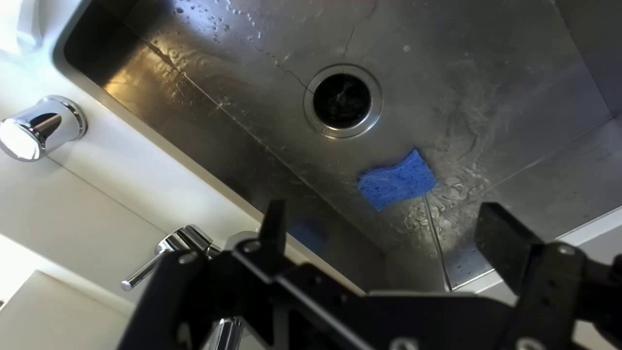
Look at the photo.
chrome knob pixel:
(44, 129)
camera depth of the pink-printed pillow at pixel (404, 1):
not in this picture
